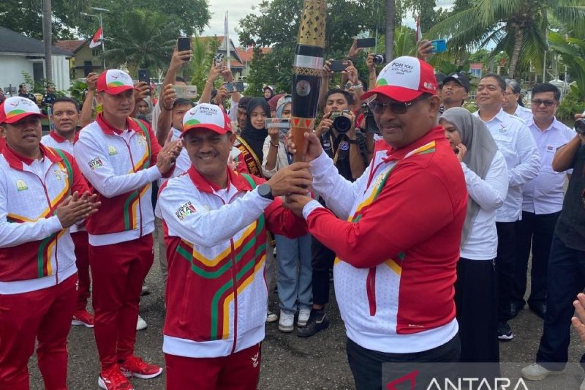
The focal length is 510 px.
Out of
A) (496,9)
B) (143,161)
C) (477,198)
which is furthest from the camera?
(496,9)

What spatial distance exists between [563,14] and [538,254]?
18492mm

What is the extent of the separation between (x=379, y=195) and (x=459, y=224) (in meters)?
0.37

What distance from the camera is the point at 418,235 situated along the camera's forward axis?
6.63ft

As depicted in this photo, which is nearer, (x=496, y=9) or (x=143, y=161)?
(x=143, y=161)

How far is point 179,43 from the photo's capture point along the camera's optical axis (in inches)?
163

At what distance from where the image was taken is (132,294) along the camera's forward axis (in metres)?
3.97

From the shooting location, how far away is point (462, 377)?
11.6 ft

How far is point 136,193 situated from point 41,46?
3409cm

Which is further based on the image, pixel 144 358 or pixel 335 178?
pixel 144 358

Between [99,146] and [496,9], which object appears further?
[496,9]

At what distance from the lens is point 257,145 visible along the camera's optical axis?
5.24 m

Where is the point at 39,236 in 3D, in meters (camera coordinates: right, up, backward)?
(-1.51, -0.25, -3.04)

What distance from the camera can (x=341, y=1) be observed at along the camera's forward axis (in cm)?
1534

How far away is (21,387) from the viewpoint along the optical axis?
123 inches

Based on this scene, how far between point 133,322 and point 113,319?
260 mm

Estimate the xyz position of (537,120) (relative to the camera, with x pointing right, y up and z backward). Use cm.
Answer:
(262, 79, -547)

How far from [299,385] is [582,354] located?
2.40m

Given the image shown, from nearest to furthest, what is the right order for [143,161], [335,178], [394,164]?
[394,164] → [335,178] → [143,161]

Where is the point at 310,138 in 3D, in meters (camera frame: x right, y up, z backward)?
(0.09, 0.28, -2.53)

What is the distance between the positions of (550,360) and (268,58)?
14830mm

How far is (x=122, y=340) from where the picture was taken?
3982 mm

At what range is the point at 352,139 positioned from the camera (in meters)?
4.66
